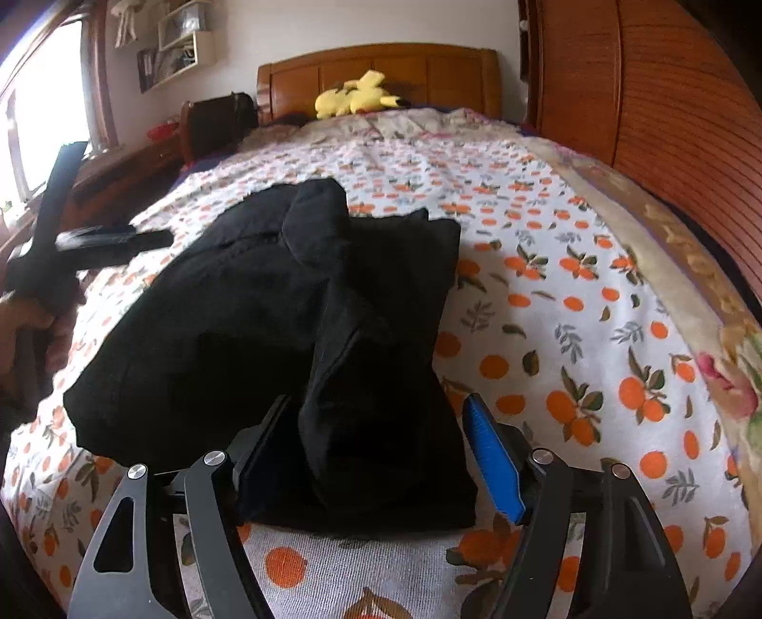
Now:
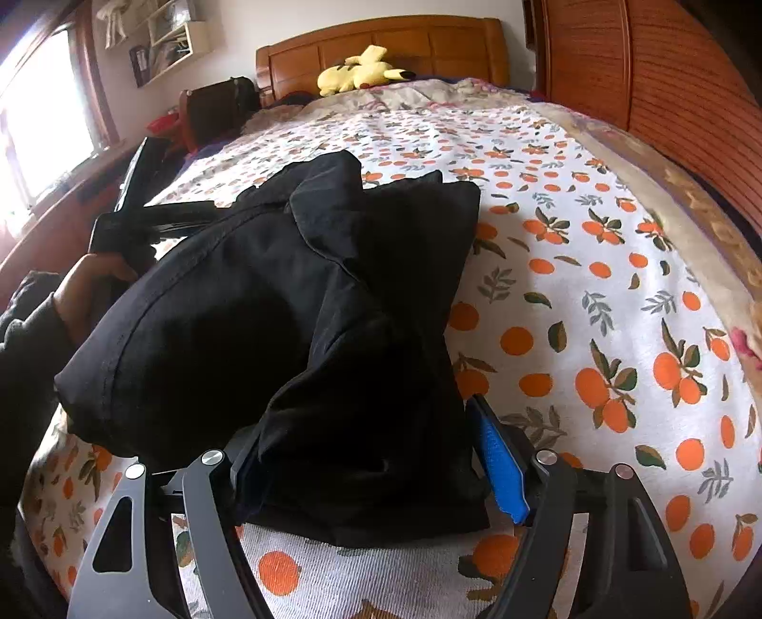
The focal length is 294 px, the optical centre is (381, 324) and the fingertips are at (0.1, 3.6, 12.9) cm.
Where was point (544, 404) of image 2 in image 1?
[518, 421]
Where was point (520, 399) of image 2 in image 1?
[496, 417]
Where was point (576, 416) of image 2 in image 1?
[547, 431]
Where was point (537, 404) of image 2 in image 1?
[511, 421]
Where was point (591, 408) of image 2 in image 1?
[561, 424]
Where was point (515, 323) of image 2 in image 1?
[493, 351]
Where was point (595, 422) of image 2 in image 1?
[564, 436]
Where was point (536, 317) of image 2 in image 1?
[512, 346]
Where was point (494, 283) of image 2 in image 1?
[475, 315]
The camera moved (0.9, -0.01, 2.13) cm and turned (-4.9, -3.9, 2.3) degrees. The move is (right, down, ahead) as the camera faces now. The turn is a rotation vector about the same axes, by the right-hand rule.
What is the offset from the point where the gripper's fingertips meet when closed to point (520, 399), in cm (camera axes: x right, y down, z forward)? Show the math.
Match in image 1: (496, 417)
Lens distortion: too large to triangulate
Estimated depth ≈ 13.5 cm
Right of the camera ≈ 7.1 cm
Down from the camera ≈ 3.9 cm
Offset = (right, down, depth) − fingertips = (7.1, 3.9, 13.5) − (0.1, 3.6, 12.9) = (7.0, 0.3, 0.6) cm
Would closing now pinch that exact spot? no
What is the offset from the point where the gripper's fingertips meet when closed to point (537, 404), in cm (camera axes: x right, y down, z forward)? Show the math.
Match in image 1: (511, 421)
Lens distortion: too large to triangulate
Estimated depth ≈ 13.0 cm
Right of the camera ≈ 7.9 cm
Down from the camera ≈ 4.1 cm
Offset = (right, down, depth) − fingertips = (7.9, 4.1, 13.0) − (0.1, 3.6, 12.9) = (7.8, 0.5, 0.1) cm
Would closing now pinch that exact spot? no
